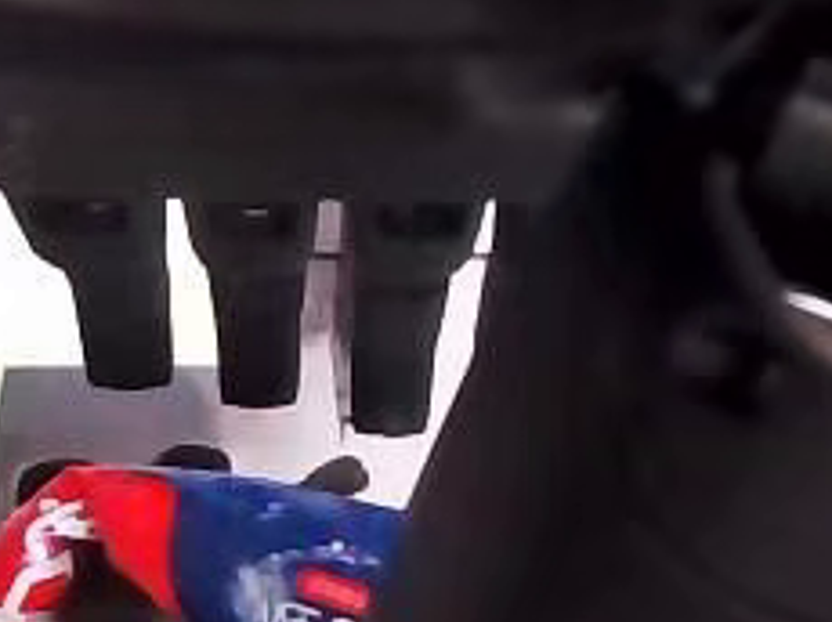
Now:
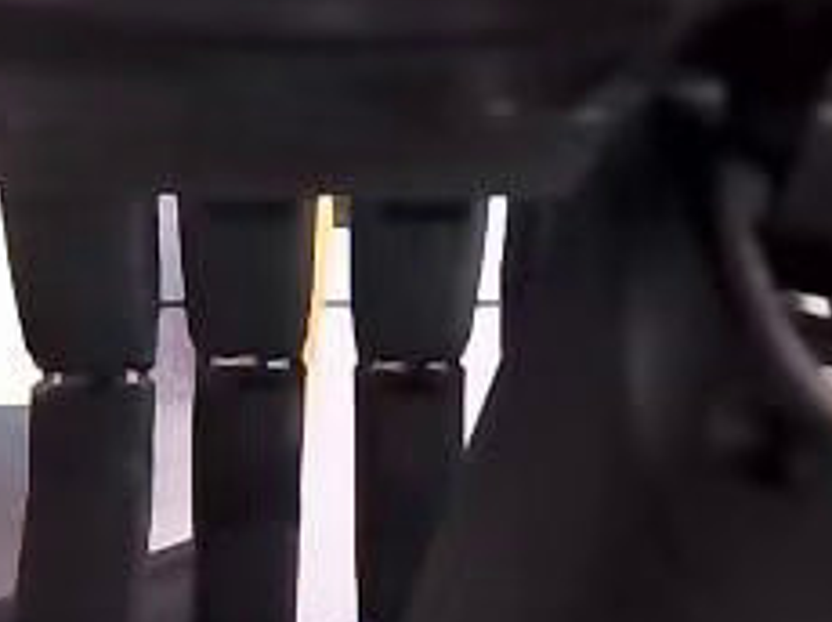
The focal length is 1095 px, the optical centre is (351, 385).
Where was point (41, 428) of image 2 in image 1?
moved
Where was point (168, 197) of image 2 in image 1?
on the gripper
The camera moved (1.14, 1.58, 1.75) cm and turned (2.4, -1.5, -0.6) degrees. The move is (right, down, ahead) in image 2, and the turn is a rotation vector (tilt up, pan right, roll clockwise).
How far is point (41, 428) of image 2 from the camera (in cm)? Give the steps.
In image 1: it moved, so can't triangulate
Estimated depth ≈ 5.6 cm
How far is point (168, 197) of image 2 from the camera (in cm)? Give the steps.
In image 1: it moves with the camera, so can't triangulate
Estimated depth ≈ 6.5 cm
